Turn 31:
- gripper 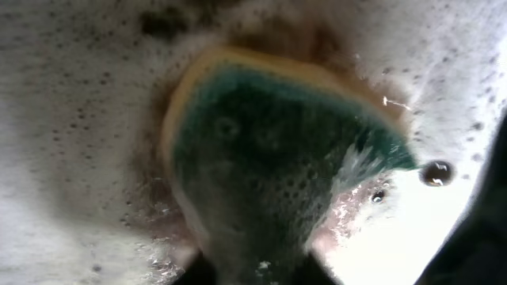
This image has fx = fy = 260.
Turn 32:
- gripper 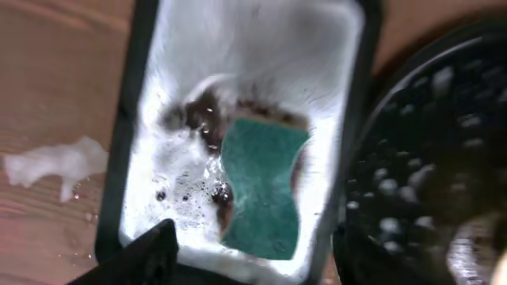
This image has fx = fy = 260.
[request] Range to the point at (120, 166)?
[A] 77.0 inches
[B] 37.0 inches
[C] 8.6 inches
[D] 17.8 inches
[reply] C
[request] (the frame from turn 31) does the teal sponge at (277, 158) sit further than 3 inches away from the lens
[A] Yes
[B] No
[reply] B
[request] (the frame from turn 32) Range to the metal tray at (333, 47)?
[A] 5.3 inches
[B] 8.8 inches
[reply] B
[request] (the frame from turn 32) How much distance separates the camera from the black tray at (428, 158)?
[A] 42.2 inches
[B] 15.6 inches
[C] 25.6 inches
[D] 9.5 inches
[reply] D
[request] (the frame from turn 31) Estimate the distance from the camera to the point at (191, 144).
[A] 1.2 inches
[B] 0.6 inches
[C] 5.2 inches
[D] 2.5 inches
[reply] D
